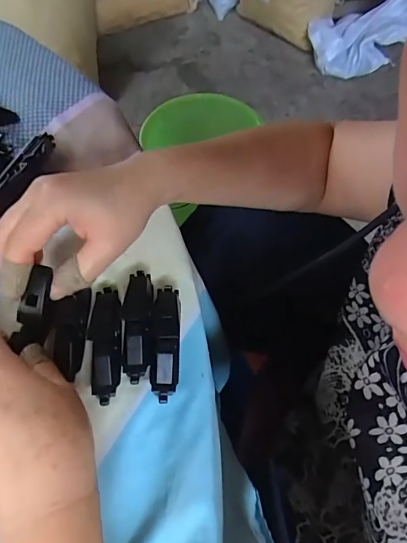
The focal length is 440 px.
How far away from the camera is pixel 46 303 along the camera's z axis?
0.974ft

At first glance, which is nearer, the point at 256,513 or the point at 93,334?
the point at 93,334

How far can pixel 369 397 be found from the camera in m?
0.30

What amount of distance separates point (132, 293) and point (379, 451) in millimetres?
194

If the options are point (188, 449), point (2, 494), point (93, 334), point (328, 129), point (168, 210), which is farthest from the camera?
point (328, 129)

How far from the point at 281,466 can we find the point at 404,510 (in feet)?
0.60

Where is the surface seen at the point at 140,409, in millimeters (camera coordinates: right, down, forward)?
(-41, 89, 282)

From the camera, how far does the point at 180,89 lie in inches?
73.03

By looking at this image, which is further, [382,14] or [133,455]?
[382,14]

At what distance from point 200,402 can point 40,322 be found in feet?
0.40

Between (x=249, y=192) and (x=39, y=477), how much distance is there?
0.850ft

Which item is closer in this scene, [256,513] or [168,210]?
[168,210]

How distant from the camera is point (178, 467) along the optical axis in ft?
0.86

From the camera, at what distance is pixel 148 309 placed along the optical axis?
310 millimetres

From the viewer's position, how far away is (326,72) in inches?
69.68

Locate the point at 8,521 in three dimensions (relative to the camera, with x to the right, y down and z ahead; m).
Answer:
(-0.089, 0.114, 0.199)

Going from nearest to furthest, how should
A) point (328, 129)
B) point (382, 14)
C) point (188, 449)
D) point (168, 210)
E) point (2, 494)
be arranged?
point (2, 494), point (188, 449), point (168, 210), point (328, 129), point (382, 14)

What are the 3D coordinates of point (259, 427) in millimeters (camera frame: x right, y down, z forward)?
(82, 228, 638)

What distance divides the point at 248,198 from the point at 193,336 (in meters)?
0.13

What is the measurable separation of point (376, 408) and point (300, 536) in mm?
125

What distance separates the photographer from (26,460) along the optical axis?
0.21 meters

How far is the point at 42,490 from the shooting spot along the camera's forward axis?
20.2 cm

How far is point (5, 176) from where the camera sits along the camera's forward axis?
0.36 m
